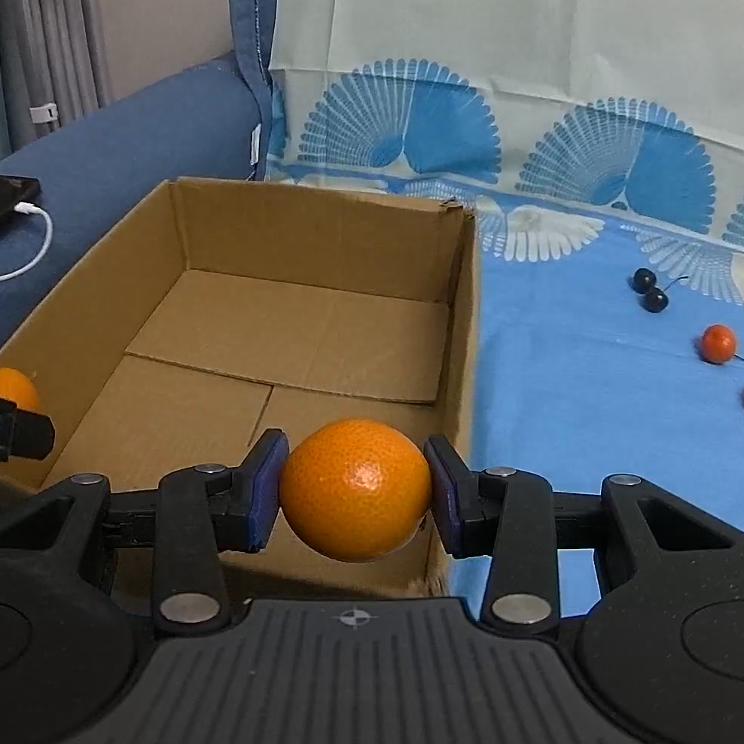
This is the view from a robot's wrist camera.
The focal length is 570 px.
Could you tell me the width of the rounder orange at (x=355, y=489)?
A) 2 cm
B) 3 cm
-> B
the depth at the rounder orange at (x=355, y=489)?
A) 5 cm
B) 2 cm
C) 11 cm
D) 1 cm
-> C
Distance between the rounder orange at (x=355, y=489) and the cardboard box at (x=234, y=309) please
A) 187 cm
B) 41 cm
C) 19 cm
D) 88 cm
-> B
